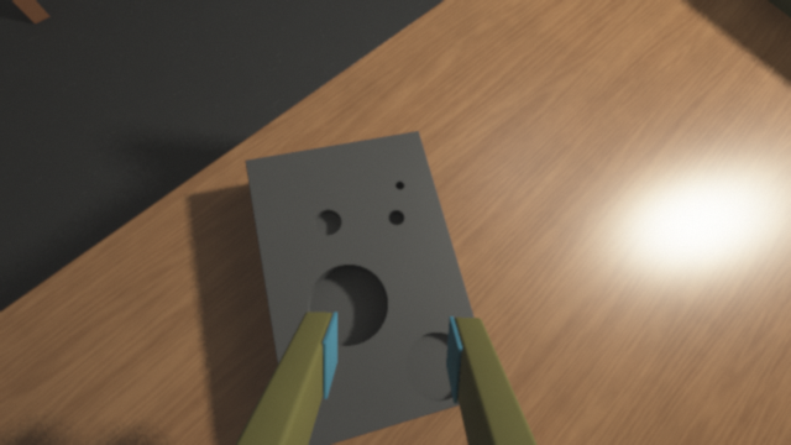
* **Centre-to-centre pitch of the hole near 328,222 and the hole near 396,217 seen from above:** 4.7 cm
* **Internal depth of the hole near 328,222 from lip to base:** 0.8 cm
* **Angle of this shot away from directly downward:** 18 deg
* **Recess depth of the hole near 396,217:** 0.9 cm
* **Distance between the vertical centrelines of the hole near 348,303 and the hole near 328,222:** 5.7 cm
